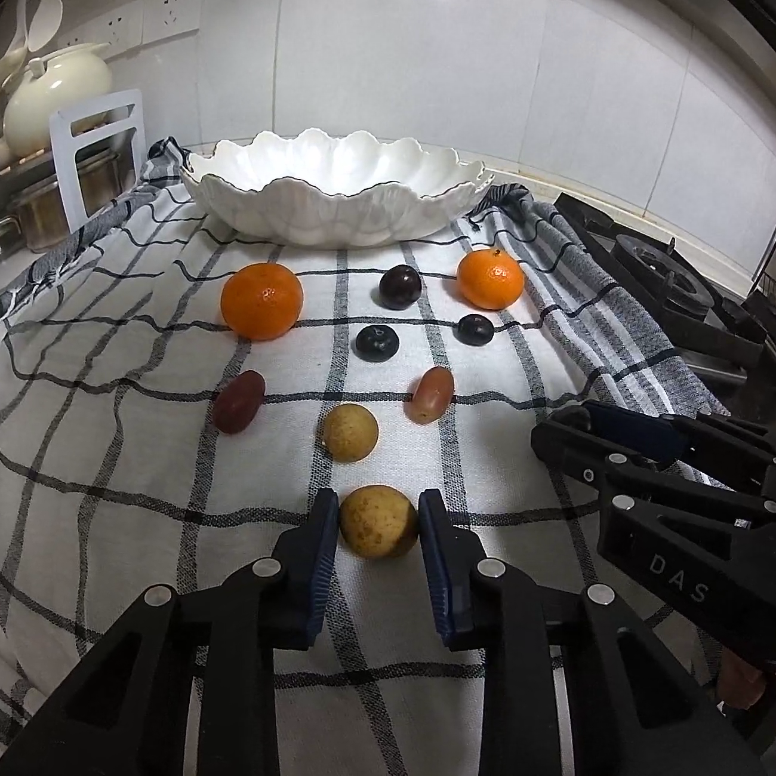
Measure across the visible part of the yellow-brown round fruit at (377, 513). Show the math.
Real size: about 2.5 cm
Endpoints: (376, 484), (381, 559)
Size in pixels = sqrt((381 - 376)^2 + (559 - 484)^2) = 75 px
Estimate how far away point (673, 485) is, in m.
0.081
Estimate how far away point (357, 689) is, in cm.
9.1
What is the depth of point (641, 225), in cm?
43.6
